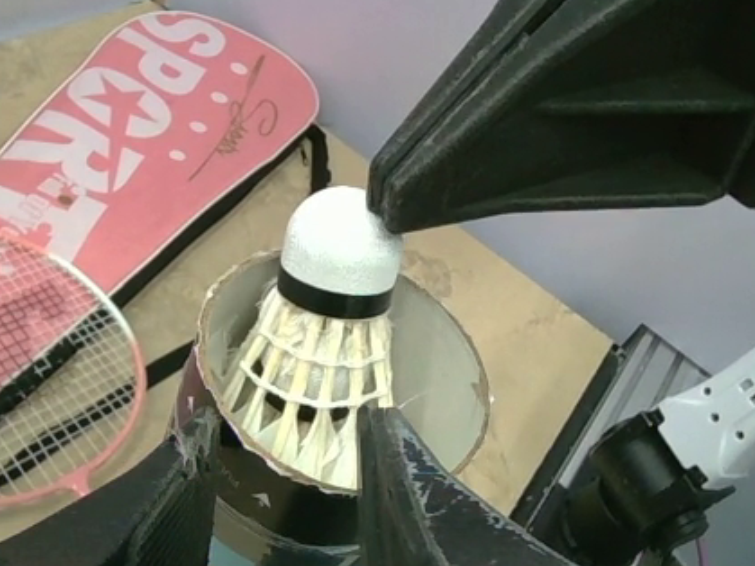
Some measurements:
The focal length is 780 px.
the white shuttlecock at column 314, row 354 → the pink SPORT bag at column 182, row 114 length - 0.693 m
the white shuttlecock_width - 0.030 m
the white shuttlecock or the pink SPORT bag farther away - The pink SPORT bag
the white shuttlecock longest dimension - 0.054 m
